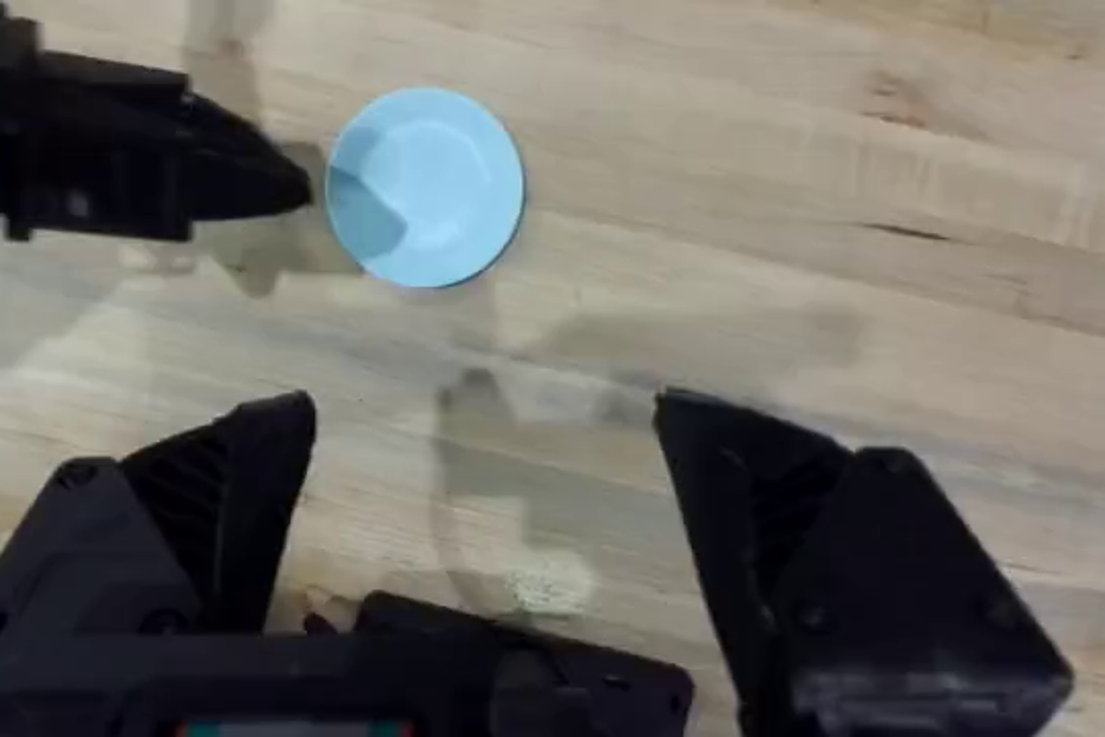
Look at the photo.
**Question:** I'm wondering whether the blue plate is less wide than 21cm. Write 1 for yes and 0 for no.
**Answer:** 1

**Question:** What's the z-distance of the blue plate from the camera?
**Answer:** Its depth is about 43.3cm.

